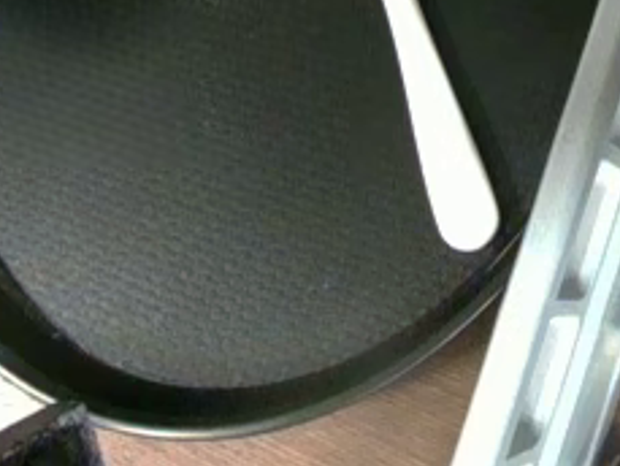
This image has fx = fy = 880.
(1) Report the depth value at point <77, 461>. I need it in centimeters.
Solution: 10.1 centimeters
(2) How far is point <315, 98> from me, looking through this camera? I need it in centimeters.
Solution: 34.2 centimeters
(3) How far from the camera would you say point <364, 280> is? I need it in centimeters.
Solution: 32.5 centimeters
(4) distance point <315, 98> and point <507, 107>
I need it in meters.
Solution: 0.078 meters
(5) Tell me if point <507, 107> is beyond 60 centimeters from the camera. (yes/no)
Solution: no
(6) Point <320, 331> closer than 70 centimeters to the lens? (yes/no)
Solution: yes
